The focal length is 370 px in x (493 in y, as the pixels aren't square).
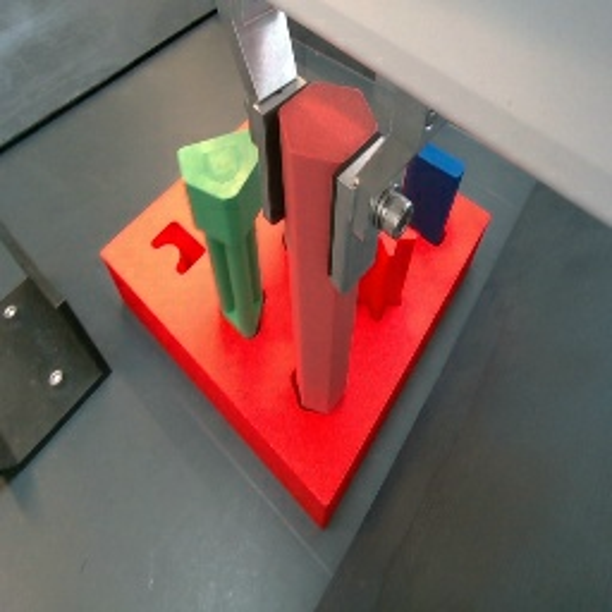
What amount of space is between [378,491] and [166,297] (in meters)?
0.184

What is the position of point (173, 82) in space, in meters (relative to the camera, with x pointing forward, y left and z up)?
(0.495, 0.168, 0.224)

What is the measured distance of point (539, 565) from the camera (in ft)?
0.532

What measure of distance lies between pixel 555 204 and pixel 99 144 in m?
0.489

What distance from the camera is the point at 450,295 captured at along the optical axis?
0.300 meters

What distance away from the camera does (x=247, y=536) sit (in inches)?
9.85

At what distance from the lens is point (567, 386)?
0.689 feet

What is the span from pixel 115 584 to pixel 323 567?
135 millimetres

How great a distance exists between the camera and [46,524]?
10.03 inches

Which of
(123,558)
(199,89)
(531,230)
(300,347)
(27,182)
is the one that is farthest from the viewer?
(199,89)

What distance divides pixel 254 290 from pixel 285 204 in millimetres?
107

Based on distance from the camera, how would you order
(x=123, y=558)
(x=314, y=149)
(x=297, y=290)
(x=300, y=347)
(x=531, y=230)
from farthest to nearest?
1. (x=531, y=230)
2. (x=123, y=558)
3. (x=300, y=347)
4. (x=297, y=290)
5. (x=314, y=149)

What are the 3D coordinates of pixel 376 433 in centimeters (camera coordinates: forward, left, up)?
(26.7, -5.5, -6.9)

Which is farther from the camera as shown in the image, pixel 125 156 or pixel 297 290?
pixel 125 156

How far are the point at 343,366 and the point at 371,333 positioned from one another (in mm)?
60

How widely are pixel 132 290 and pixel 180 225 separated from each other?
5.7cm

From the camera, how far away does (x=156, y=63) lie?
20.31 inches

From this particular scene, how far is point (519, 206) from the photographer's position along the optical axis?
1.263 ft

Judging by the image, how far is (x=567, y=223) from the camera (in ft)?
1.014

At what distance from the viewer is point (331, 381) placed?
206 mm

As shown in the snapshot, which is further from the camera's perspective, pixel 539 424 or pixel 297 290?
pixel 539 424

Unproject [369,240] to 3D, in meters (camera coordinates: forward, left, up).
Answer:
(0.133, -0.025, 0.018)

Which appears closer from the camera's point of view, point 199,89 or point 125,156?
point 125,156
